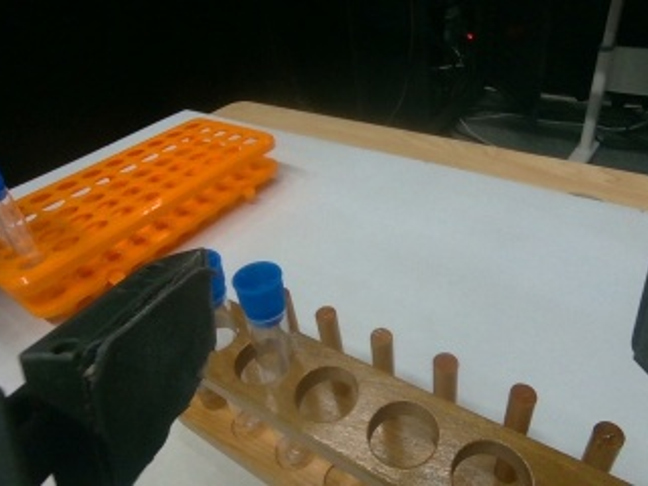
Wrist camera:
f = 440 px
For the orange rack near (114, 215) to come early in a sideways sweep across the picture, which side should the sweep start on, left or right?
left
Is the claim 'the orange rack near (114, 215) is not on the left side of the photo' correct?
no
